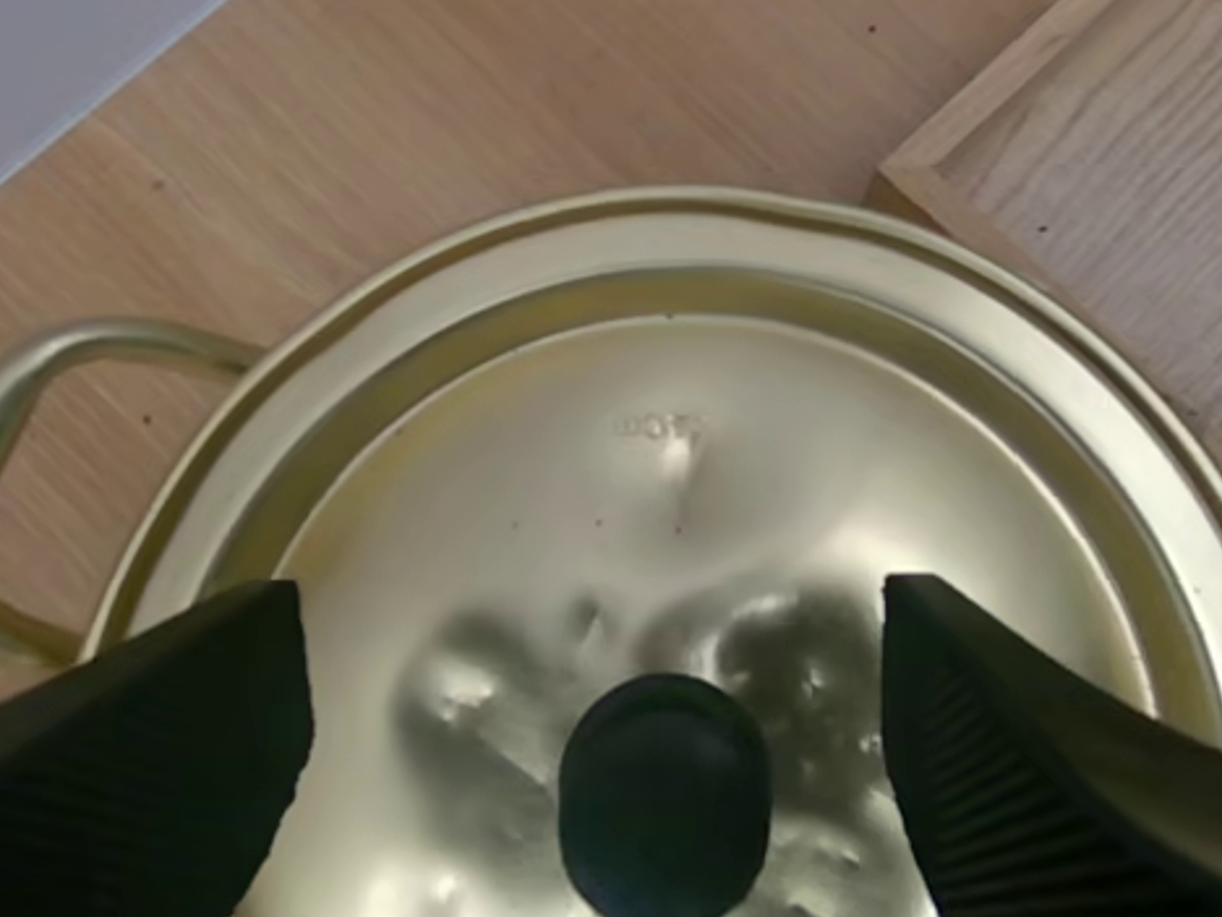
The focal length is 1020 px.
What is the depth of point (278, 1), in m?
0.246
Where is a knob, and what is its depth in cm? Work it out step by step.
Position in the image: (661, 803)
Endpoints: (560, 805), (771, 805)
Apparent size = 771 - 560 = 211 px
Real size ≈ 2.3 cm
Distance from the camera = focal length * real size / apparent size = 1020 * 2.3 / 211 = 11.1 cm
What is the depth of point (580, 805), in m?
0.110
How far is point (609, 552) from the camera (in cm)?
14.4
